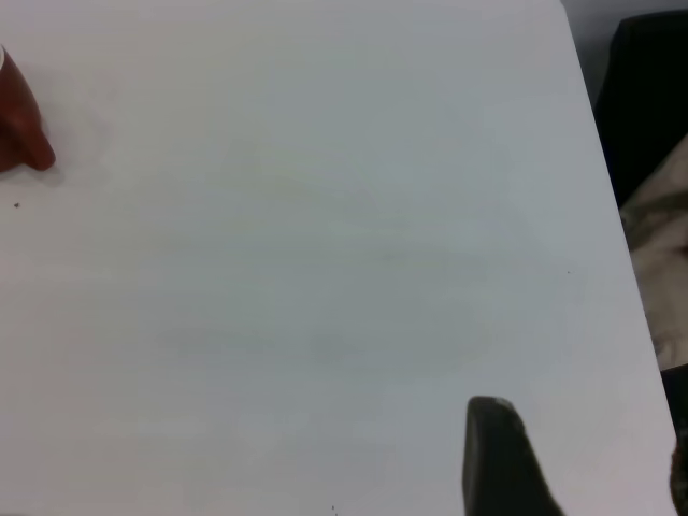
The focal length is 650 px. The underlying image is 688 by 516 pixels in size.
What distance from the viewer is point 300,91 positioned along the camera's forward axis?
0.622m

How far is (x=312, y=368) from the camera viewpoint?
0.483 meters

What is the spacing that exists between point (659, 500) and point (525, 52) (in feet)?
1.441

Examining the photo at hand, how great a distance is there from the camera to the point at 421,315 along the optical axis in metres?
0.511

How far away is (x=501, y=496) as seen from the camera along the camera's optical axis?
3.56 inches

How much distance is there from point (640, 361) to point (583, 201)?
0.150m

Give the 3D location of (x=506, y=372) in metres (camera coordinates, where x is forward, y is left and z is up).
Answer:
(0.492, -0.126, -0.082)

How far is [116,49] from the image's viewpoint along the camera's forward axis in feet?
2.064

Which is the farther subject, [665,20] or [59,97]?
[665,20]

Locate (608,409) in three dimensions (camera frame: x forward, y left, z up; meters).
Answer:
(0.483, -0.198, -0.107)

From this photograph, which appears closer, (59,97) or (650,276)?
(59,97)

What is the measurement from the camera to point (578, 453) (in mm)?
465

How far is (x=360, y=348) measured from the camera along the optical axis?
49.3 centimetres

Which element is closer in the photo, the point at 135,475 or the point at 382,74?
the point at 135,475

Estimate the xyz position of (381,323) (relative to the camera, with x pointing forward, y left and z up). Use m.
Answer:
(0.505, -0.033, -0.046)

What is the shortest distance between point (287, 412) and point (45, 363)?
17.6cm

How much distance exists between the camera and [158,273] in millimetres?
513

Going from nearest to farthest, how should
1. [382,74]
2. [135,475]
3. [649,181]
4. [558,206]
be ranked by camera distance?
[135,475] < [558,206] < [382,74] < [649,181]

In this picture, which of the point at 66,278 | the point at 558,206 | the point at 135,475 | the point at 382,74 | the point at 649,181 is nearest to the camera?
the point at 135,475

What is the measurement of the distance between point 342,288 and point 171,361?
14.1 centimetres

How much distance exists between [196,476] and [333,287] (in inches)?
6.80

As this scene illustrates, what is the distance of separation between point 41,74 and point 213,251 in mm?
249

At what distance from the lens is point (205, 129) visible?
1.935 feet
